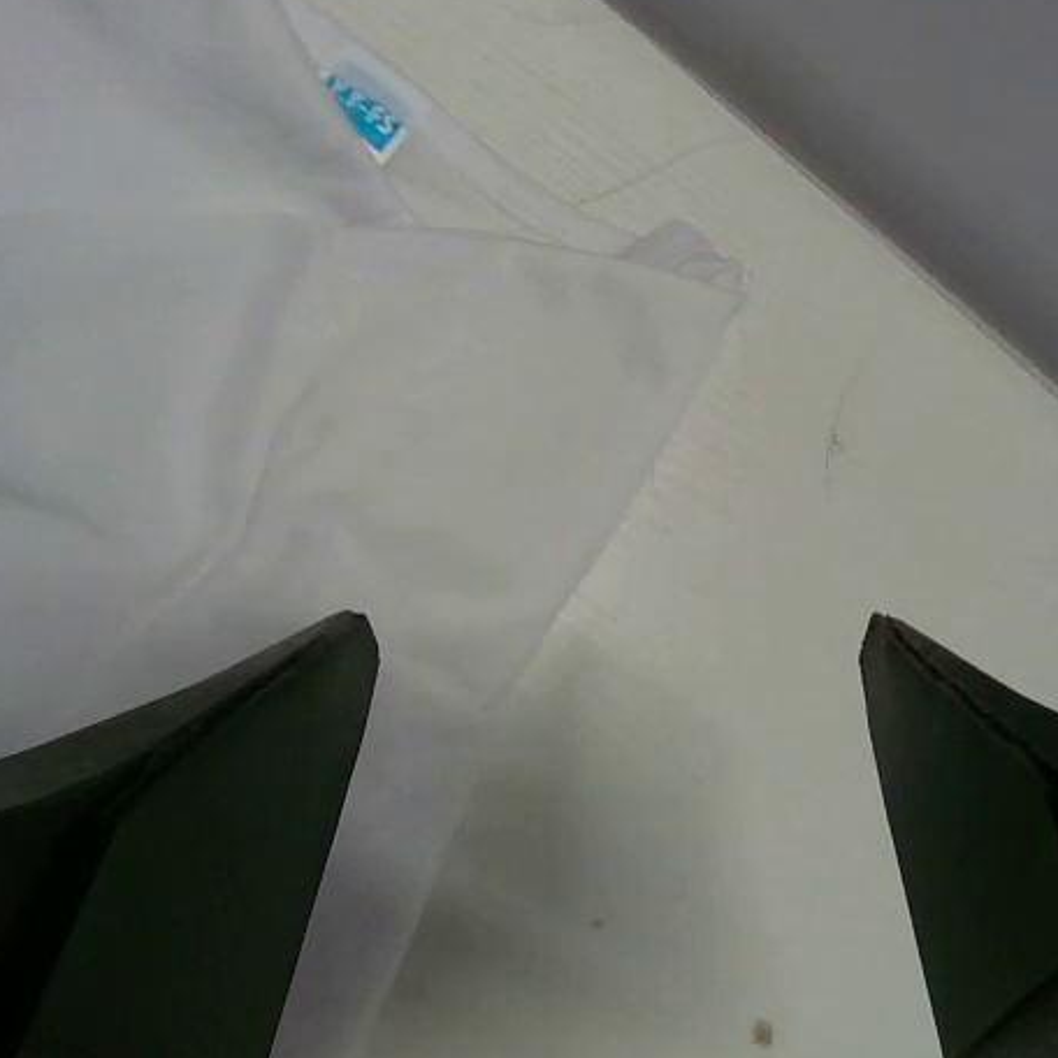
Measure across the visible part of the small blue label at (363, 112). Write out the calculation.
Actual span ≈ 2.4 cm
Endpoints: (324, 72), (394, 143)
Span in the image = √((394 - 324)² + (143 - 72)²) = 100 px
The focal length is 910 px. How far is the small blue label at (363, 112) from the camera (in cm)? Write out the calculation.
Distance = focal length · actual span / span in the image = 910 · 2.4 / 100 = 21.8 cm
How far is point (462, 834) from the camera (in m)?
0.214
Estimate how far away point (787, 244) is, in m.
0.273
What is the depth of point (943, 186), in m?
0.283
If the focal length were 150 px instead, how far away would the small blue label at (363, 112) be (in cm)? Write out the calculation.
Distance = focal length · actual span / span in the image = 150 · 2.4 / 100 = 3.6 cm
